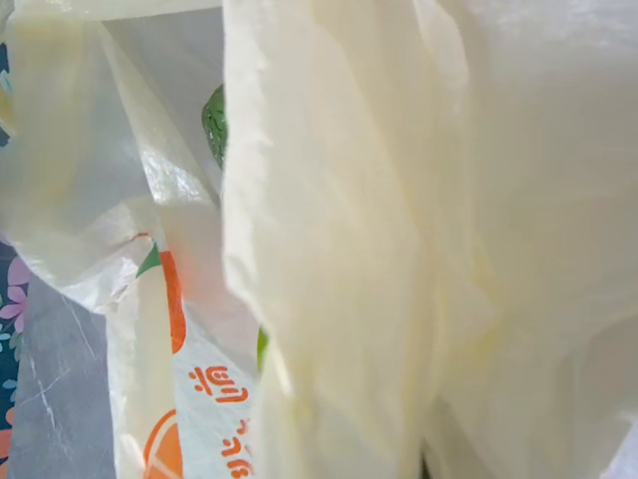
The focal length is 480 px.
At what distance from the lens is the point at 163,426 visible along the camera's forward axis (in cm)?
17.2

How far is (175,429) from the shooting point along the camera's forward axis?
0.168m

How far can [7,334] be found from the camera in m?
0.720

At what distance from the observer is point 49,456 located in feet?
1.868

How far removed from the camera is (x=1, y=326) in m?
0.713

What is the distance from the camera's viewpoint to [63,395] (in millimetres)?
559

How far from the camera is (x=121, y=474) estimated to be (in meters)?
0.091

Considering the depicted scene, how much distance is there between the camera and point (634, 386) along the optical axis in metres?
0.170
